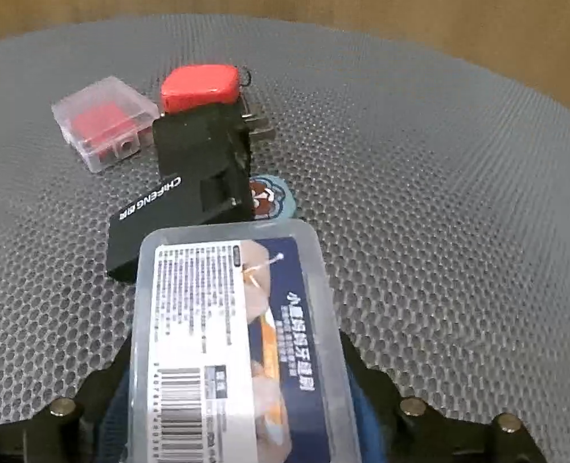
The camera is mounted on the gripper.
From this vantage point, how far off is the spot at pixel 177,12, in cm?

35.2cm.

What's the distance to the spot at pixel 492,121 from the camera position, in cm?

24.3cm.

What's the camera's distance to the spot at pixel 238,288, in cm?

9.3cm.

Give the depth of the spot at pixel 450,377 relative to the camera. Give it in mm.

121mm.

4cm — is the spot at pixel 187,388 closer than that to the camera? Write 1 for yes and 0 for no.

0

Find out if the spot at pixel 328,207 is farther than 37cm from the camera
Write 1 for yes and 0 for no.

0

